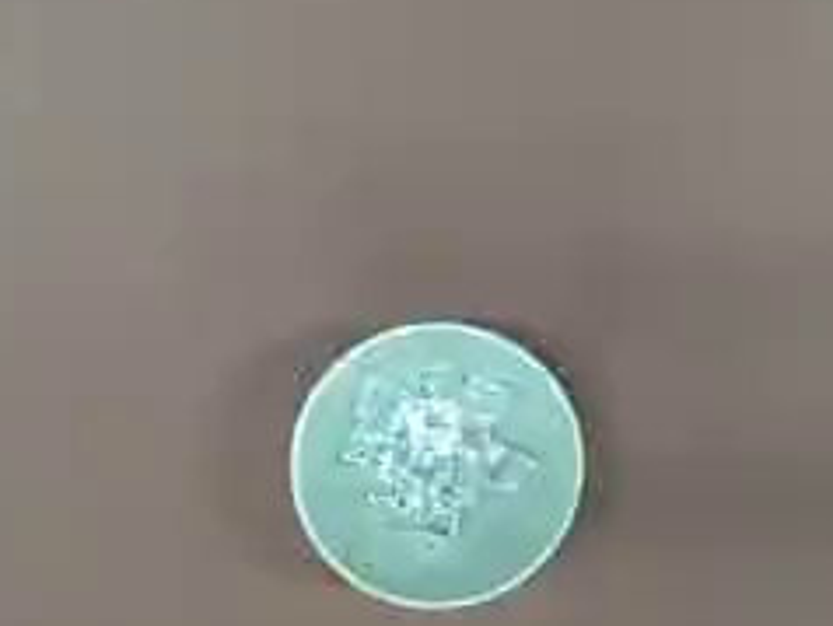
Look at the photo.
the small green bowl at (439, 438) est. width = 0.12 m
